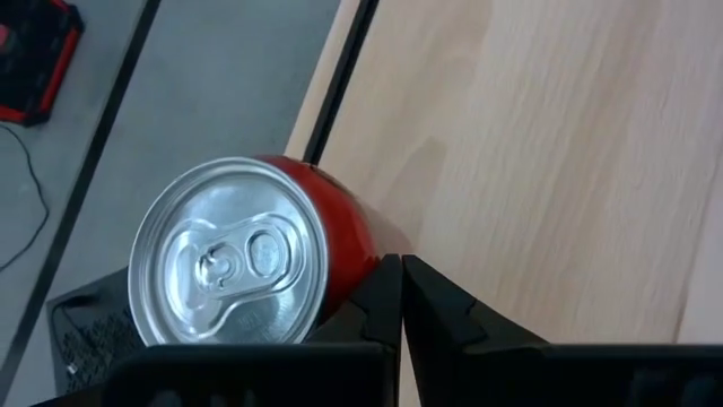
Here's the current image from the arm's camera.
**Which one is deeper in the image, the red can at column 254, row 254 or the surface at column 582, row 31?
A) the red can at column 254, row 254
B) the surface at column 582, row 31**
B

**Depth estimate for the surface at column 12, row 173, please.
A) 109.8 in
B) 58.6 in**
B

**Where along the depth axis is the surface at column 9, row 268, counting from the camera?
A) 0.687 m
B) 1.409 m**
B

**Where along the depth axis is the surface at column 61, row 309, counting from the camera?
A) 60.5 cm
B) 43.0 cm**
A

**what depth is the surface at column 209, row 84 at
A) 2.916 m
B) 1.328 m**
B

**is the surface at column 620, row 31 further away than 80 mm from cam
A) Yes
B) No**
A

